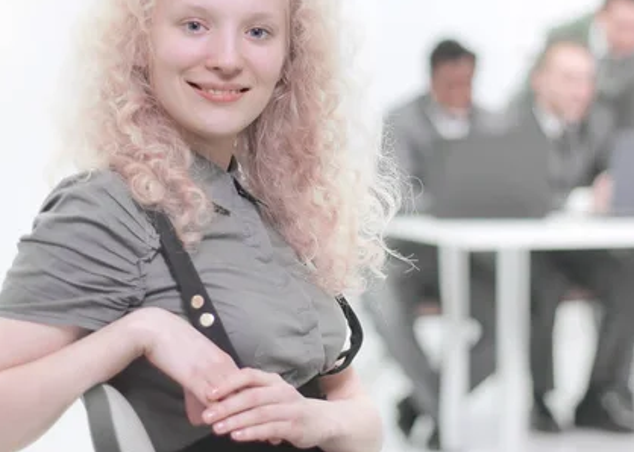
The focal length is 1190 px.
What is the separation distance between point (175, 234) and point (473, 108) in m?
3.12

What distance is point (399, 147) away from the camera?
3.68 metres

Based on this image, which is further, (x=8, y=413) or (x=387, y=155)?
(x=387, y=155)

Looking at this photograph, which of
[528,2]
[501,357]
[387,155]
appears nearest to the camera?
[387,155]

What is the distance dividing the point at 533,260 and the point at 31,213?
1871 millimetres

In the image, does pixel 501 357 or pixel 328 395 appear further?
pixel 501 357

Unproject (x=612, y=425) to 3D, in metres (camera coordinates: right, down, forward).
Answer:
(0.91, 0.61, 3.63)

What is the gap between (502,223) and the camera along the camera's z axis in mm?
3168

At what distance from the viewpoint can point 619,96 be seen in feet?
14.4

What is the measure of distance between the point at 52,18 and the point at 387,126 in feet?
9.94

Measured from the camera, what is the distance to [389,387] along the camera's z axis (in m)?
4.39

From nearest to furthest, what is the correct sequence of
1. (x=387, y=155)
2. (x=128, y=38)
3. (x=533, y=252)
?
(x=128, y=38)
(x=387, y=155)
(x=533, y=252)

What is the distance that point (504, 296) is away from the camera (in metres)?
3.05

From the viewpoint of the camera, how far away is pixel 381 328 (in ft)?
12.1

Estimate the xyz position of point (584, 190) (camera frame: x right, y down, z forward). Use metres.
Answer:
(0.92, -0.12, 4.06)

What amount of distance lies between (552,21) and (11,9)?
8.08 feet

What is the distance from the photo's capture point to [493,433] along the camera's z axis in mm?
3682

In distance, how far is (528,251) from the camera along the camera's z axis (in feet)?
12.3

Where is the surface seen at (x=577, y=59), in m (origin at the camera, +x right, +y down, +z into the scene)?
(0.89, -0.57, 4.04)

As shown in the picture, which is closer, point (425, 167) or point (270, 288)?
point (270, 288)

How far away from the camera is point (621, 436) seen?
3612 millimetres

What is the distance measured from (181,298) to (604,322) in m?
3.03

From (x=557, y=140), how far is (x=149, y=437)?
10.6 feet
